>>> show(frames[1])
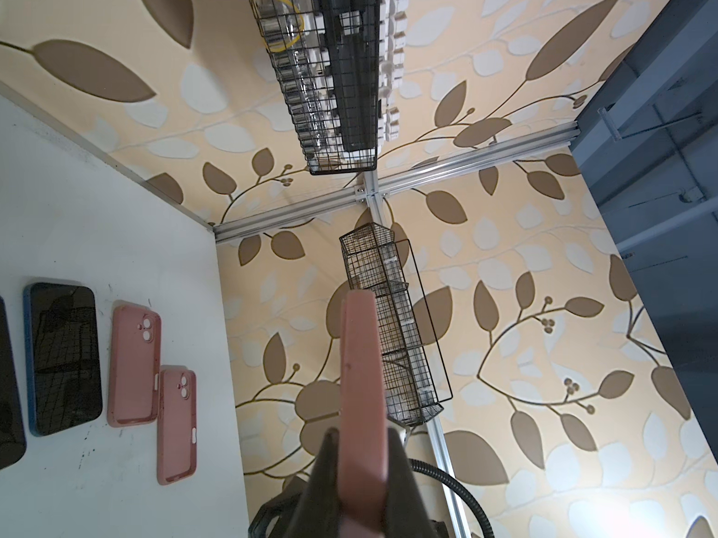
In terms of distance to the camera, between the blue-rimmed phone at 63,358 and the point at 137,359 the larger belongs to the point at 137,359.
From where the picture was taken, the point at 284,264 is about 80.4 centimeters away.
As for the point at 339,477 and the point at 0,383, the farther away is the point at 0,383.
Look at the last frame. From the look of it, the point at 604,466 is 61.8 centimeters from the camera.
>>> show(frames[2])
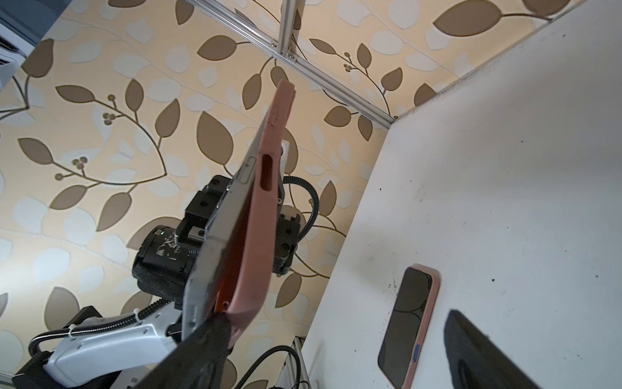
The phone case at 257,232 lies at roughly 9.6 centimeters from the camera.
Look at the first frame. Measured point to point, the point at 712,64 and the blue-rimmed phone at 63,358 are 343.3 centimeters apart.
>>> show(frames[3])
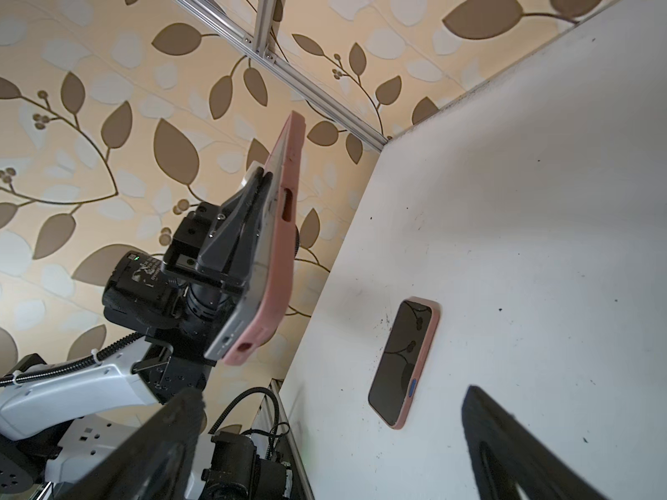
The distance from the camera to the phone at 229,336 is 11.9 centimeters.
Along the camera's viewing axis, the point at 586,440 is 20.0 centimeters out.
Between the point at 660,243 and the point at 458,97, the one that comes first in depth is the point at 660,243.
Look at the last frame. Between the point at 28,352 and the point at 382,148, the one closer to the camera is the point at 28,352.
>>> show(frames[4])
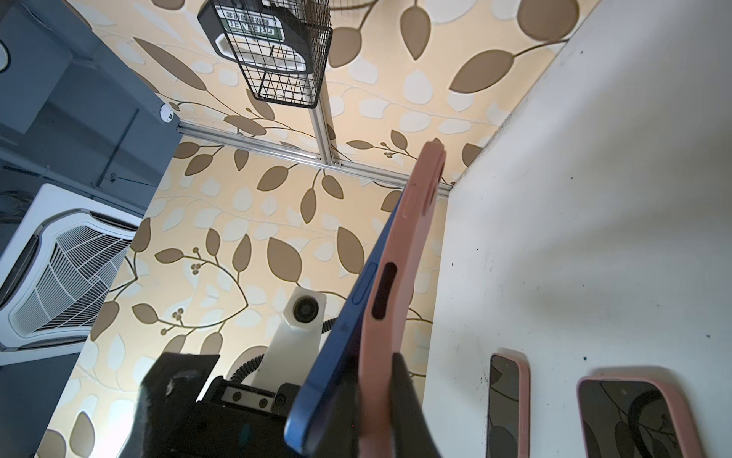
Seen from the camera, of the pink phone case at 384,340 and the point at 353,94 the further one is the point at 353,94.
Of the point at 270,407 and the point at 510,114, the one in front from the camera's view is the point at 270,407.
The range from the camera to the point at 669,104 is 20.1 centimeters.
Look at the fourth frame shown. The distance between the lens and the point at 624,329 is 20.0 centimeters.
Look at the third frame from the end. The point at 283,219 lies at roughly 26.3 centimeters from the camera.
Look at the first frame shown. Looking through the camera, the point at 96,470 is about 35.0 centimeters away.
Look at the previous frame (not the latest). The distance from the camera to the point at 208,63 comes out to 71.3 centimeters.
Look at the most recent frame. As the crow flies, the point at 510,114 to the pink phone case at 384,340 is 53.9 centimeters.
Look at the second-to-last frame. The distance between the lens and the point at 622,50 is 30.1 centimeters.
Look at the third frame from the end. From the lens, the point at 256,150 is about 12.2 centimeters away.
